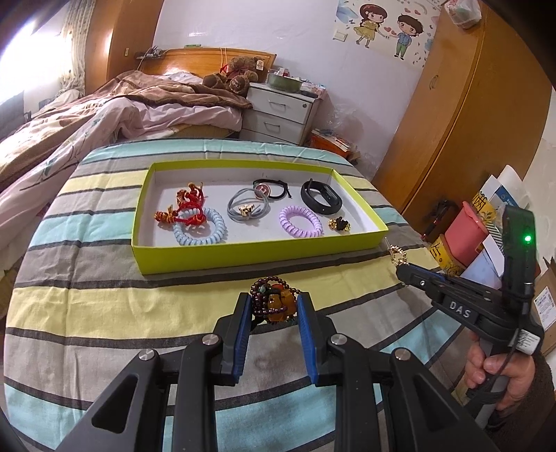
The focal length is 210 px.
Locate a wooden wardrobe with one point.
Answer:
(462, 115)

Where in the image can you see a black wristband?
[321,201]

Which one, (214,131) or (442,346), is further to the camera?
(214,131)

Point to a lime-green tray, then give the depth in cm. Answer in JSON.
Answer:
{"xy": [264, 256], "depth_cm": 19.2}

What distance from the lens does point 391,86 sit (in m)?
1.083

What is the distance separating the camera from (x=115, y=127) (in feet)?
1.486

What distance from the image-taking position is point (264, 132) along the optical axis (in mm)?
1185

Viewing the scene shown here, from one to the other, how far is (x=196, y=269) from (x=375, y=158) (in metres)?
1.719

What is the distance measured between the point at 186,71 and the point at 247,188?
6.407 feet

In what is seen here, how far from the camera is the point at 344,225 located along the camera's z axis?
259 mm

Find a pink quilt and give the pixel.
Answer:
[104, 122]

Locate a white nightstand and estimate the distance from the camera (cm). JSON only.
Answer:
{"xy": [278, 115], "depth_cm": 108.8}

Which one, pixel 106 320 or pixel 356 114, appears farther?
pixel 356 114

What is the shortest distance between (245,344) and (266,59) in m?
1.767

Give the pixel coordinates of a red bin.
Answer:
(466, 236)

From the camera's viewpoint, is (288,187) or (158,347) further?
(288,187)

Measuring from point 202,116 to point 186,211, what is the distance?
33.89 inches

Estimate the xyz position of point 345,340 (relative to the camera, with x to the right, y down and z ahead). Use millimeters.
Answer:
(28, 39, 77)

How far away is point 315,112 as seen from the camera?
4.144 ft

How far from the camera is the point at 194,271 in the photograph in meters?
0.177

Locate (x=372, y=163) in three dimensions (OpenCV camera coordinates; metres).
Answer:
(0.781, -0.645, 1.516)

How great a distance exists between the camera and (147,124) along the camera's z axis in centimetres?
61.7

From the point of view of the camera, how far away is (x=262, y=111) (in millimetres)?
1093
